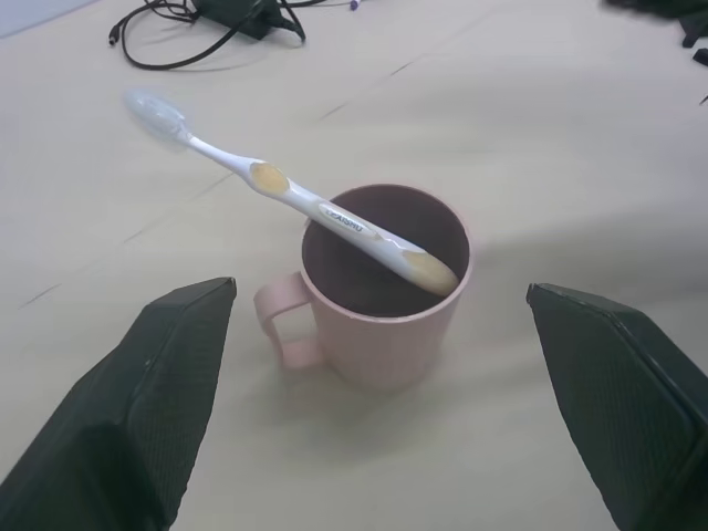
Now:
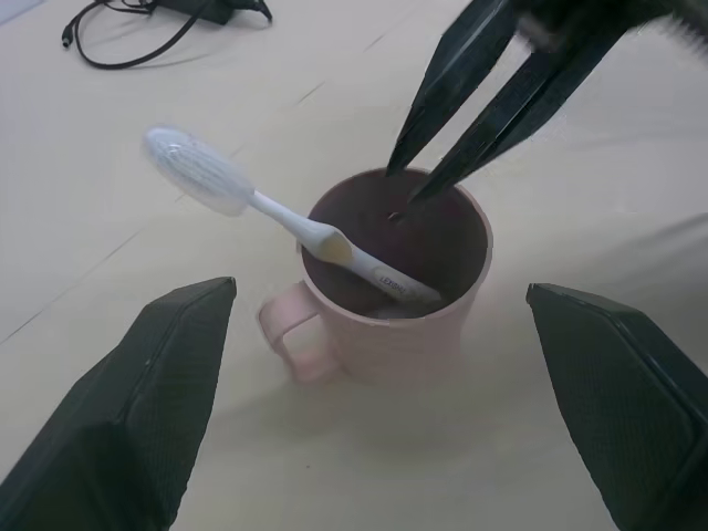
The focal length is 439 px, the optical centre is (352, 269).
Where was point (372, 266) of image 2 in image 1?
moved
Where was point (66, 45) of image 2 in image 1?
[112, 43]
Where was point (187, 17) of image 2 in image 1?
[227, 29]
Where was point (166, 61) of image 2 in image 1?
[203, 67]
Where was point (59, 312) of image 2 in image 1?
[74, 287]
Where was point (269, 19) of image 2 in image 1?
[302, 39]
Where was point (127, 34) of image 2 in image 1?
[170, 39]
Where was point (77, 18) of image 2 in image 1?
[126, 19]
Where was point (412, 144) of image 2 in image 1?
moved
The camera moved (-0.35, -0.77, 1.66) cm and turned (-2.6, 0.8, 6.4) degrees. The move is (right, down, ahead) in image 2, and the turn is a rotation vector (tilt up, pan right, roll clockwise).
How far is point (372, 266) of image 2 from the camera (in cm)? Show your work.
Match in image 1: it moved, so can't triangulate
Depth ≈ 20.3 cm
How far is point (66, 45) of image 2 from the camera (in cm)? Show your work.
Match in image 1: (112, 43)
Lens distortion: small
Corrected for the turn = (112, 43) rotated by (2.6, -0.8, -6.4) degrees = (73, 45)
Disparity in x = 73 − 66 = 7 px, too small to triangulate
Depth ≈ 47.2 cm
